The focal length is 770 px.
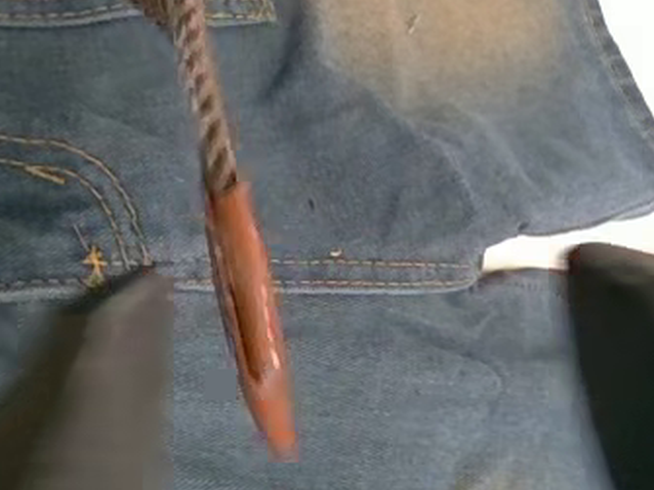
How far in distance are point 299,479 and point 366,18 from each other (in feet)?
0.495

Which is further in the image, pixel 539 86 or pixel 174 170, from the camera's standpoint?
pixel 539 86

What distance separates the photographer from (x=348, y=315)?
0.231m

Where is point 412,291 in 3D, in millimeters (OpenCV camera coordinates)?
(27, 15, 245)

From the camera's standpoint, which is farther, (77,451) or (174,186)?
(174,186)

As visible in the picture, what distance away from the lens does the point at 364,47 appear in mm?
257

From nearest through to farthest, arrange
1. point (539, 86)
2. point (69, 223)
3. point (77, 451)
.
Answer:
point (77, 451)
point (69, 223)
point (539, 86)

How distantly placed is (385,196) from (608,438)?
0.158 meters

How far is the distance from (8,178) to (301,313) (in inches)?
3.45

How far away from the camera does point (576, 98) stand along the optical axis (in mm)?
322

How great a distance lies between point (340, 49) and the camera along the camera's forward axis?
250 millimetres

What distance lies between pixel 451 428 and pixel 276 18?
0.463 ft

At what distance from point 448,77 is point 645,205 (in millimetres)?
109

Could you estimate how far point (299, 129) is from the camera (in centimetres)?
23.7

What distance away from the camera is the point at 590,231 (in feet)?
1.011

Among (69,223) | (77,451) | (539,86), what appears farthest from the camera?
(539,86)

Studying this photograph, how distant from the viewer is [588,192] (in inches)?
12.01

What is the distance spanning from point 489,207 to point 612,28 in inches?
5.91

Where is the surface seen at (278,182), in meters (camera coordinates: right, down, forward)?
(-0.014, -0.019, 0.229)

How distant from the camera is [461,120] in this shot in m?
0.277

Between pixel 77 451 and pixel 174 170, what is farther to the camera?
pixel 174 170

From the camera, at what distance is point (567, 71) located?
1.065ft

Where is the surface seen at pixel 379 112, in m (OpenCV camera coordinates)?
(0.017, -0.043, 0.249)
